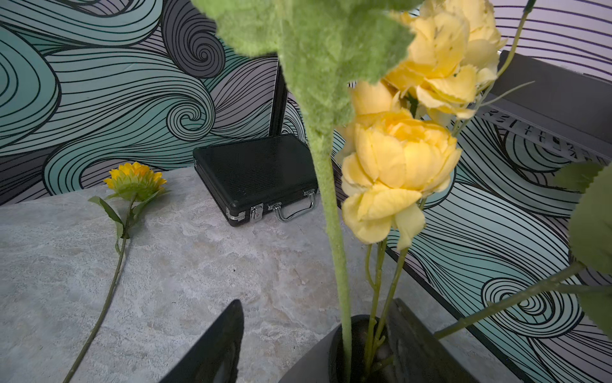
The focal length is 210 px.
hand-frame displacement to the pale yellow rose spray @ [397, 172]:
right 38 mm / up 51 mm / forward 28 mm
fingertip advance needed to reach the black case @ [258, 179]:
392 mm
the black case @ [258, 179] sideways distance from gripper:
left 126 mm
